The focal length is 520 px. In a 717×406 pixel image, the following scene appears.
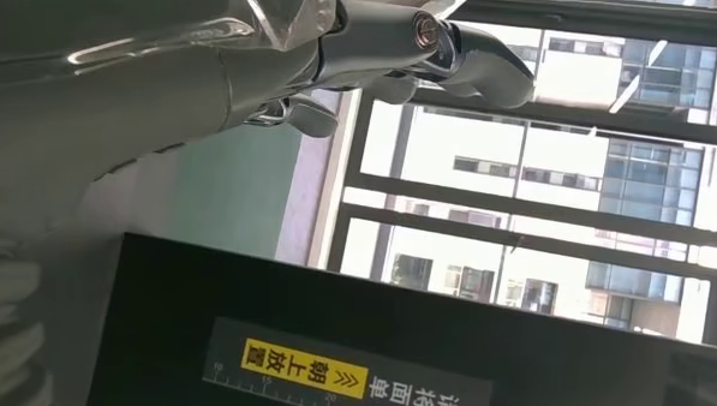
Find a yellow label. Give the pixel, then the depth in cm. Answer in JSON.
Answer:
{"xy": [348, 383], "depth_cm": 35.4}

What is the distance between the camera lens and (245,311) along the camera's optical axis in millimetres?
387

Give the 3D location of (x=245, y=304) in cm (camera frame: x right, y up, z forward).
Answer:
(-8.2, -7.5, 38.8)

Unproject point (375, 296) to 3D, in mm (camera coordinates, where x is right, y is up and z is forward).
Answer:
(13, -66, 362)

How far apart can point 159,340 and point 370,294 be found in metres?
0.170

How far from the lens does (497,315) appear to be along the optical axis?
0.336m

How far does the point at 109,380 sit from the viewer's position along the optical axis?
1.346ft

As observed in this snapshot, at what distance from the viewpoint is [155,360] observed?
0.401m

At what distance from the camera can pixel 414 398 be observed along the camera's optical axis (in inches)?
13.37

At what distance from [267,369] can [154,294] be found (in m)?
0.110

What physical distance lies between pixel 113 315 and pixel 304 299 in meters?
0.161

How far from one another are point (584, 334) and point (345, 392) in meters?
0.165

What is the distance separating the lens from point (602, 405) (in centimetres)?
30.7

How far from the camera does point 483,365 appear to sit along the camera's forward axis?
331 mm

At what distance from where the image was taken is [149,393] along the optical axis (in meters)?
0.398
